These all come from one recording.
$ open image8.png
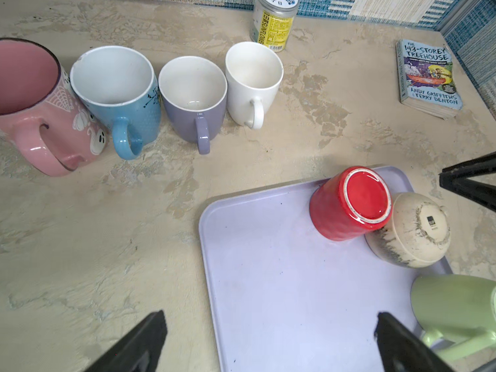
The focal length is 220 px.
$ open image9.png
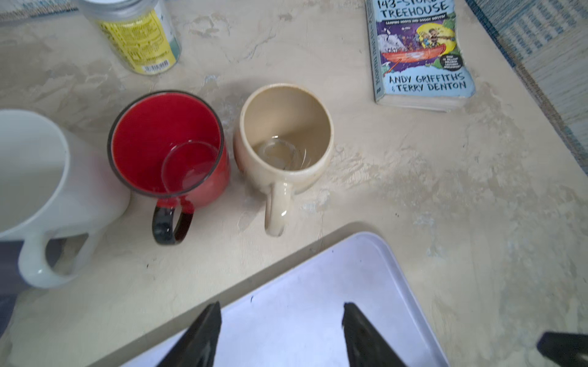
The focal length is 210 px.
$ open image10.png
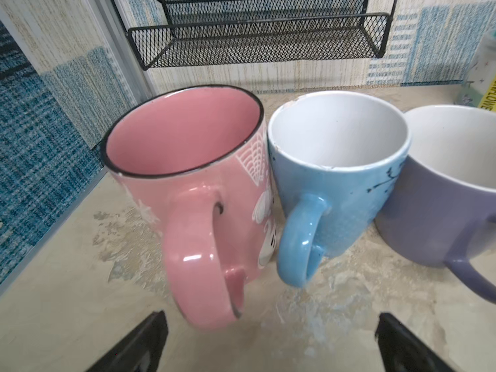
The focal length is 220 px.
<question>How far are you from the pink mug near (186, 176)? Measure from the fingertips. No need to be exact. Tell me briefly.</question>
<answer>Approximately 61 mm.</answer>
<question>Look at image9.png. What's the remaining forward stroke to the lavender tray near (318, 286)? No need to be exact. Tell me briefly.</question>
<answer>93 mm ahead.</answer>
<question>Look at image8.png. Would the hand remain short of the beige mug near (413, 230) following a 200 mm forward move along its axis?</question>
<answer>no</answer>
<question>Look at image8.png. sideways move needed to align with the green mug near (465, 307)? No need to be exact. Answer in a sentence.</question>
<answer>I'd say 240 mm to the right.</answer>
